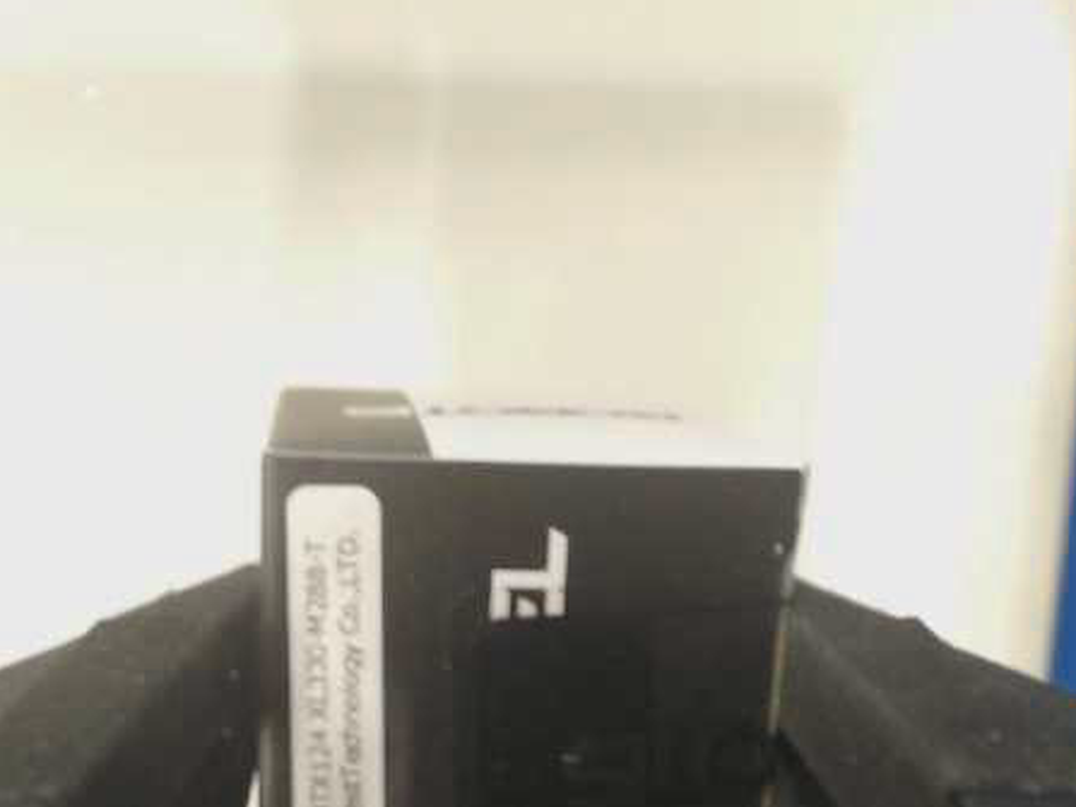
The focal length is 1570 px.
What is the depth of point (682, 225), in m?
0.243
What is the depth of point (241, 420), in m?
0.245
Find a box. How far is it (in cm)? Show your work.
Position in the image: (525, 603)
Edge pixels: (263, 721), (769, 730)
Span in pixels = √((769 − 263)² + (730 − 721)²) = 506 px
Actual span ≈ 4.4 cm
Distance = focal length × actual span / span in pixels = 1570 × 4.4 / 506 = 13.7 cm
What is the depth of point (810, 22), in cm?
23.4
